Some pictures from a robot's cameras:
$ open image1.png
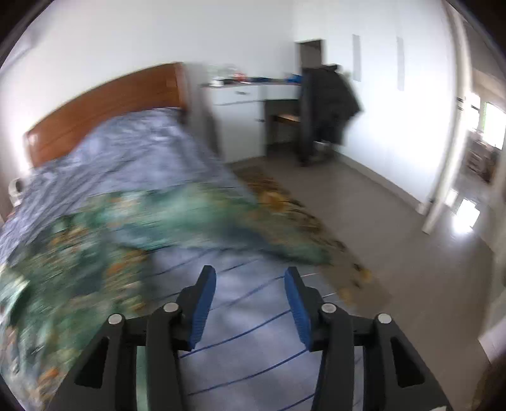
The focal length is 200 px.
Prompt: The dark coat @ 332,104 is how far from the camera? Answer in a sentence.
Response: It's 125.8 cm away.

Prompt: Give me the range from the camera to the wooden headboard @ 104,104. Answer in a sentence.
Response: The camera is 112.2 cm from the wooden headboard @ 104,104.

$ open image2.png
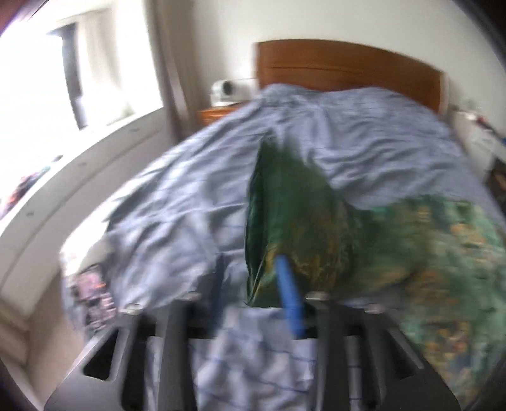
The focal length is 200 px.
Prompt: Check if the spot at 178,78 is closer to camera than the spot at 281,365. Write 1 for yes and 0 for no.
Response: 0

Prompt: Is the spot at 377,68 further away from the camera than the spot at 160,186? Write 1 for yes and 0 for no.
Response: 1

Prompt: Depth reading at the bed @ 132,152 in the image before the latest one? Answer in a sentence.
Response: That's 87.5 cm.

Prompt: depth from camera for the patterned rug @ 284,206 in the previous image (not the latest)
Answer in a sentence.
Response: I'd estimate 124.4 cm.

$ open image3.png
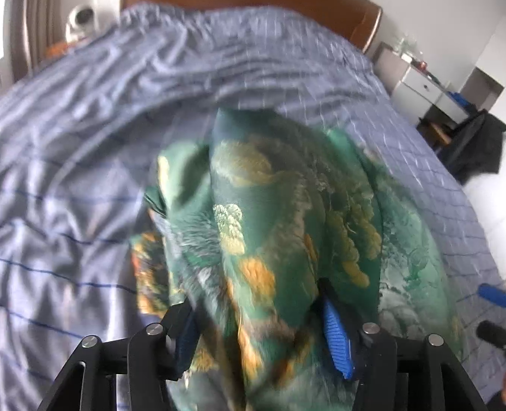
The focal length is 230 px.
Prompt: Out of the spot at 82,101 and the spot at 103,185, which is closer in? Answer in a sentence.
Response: It looks like the spot at 103,185 is nearer.

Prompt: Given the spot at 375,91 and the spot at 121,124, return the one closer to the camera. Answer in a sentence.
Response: The closer one is the spot at 121,124.

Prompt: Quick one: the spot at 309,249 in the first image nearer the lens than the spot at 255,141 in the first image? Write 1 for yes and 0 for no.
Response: 1

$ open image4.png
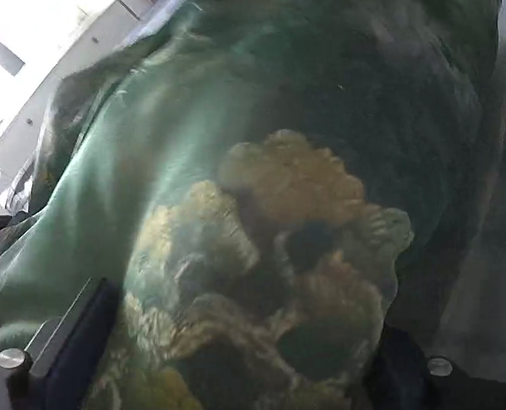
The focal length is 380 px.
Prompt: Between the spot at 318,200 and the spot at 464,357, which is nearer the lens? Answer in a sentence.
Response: I'd say the spot at 318,200.

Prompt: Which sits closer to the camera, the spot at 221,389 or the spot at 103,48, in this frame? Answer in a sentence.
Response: That's the spot at 221,389.

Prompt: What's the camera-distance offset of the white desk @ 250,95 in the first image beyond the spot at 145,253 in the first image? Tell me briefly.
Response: 106.4 cm farther.

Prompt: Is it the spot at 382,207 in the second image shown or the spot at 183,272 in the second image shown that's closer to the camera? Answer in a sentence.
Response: The spot at 183,272 in the second image shown sits closer.

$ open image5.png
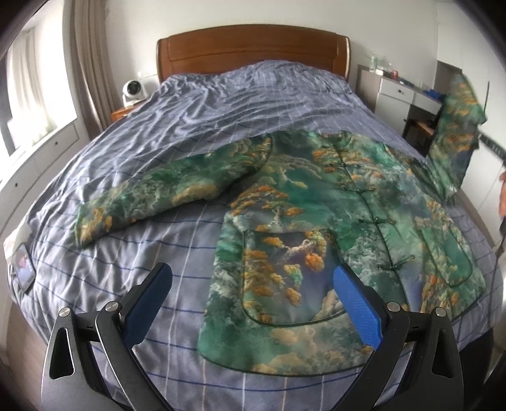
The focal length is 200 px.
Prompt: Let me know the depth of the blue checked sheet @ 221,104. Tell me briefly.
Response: Looks like 89.2 cm.

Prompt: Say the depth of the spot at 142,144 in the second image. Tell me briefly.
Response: Close to 159.0 cm.

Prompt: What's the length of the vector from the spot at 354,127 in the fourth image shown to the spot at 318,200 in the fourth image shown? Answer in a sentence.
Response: I get 2.4 cm.

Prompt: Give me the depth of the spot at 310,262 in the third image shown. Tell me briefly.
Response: About 9.8 cm from the camera.

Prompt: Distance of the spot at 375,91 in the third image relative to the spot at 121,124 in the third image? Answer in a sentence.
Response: I'd say 111.4 cm.

